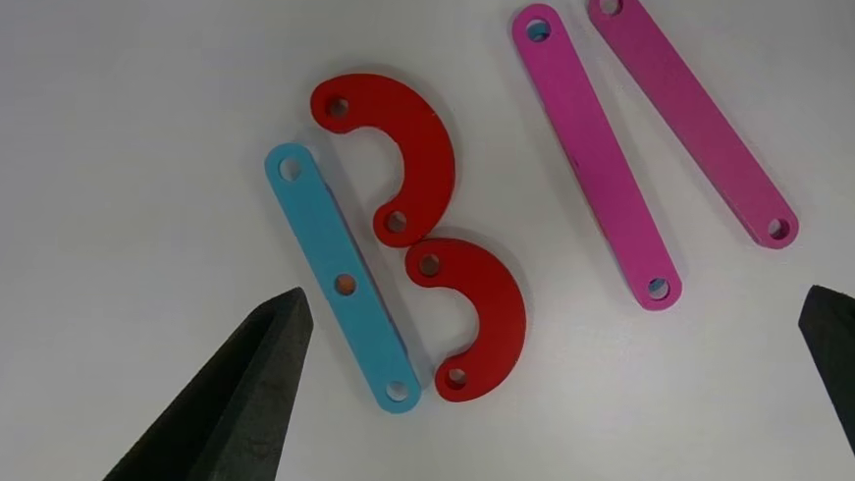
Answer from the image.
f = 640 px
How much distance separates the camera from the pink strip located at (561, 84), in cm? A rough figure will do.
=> The pink strip located at (561, 84) sits about 25 cm away.
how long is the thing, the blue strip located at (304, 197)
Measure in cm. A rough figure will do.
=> Somewhere around 12 cm.
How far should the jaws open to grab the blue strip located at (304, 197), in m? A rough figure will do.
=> 0.02 m wide.
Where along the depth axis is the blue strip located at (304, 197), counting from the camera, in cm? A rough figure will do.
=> 25 cm.
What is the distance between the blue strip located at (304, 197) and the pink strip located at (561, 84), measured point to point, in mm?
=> Somewhere around 111 mm.
